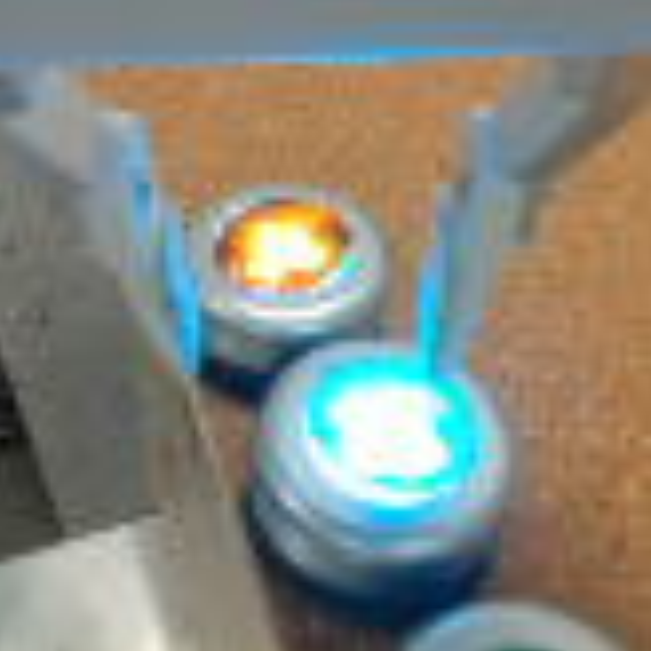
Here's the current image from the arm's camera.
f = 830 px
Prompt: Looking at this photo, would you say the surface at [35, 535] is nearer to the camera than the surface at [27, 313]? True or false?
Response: False

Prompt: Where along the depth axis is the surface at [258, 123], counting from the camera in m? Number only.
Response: 0.369

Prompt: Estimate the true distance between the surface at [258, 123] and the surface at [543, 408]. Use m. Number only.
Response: 0.183

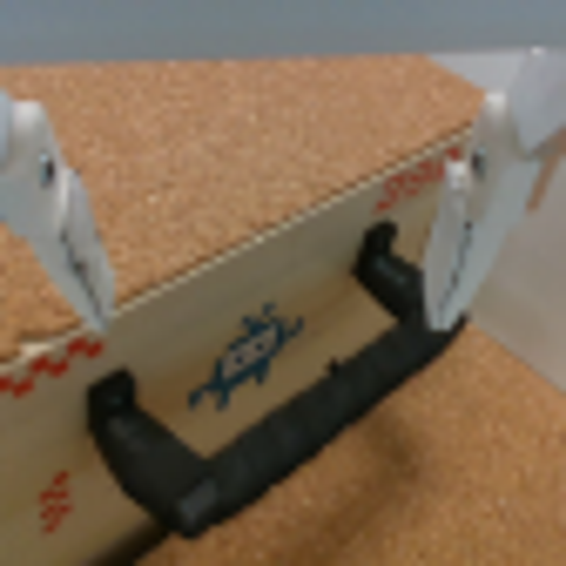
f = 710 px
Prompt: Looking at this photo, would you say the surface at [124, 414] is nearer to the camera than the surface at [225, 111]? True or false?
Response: True

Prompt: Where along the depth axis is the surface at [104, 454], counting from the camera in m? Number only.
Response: 0.320

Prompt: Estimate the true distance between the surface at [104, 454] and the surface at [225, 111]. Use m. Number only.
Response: 0.199

